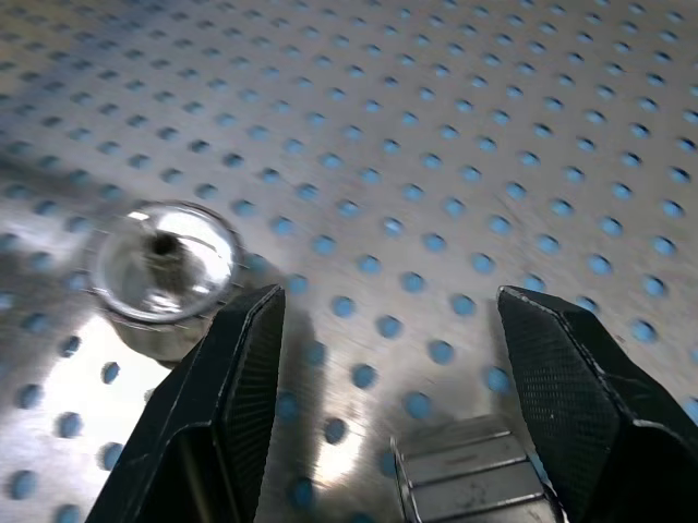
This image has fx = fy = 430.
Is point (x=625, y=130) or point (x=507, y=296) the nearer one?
Point (x=507, y=296) is in front.
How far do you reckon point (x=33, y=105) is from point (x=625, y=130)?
About 22 cm, straight-line.
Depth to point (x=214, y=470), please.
6 cm.
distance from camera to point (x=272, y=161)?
Maybe 15 cm.
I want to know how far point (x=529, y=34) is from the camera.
Somewhere near 18 cm.
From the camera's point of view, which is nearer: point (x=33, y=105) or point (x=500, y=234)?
Point (x=500, y=234) is closest.
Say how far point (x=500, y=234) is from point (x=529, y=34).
Around 11 cm, point to point.
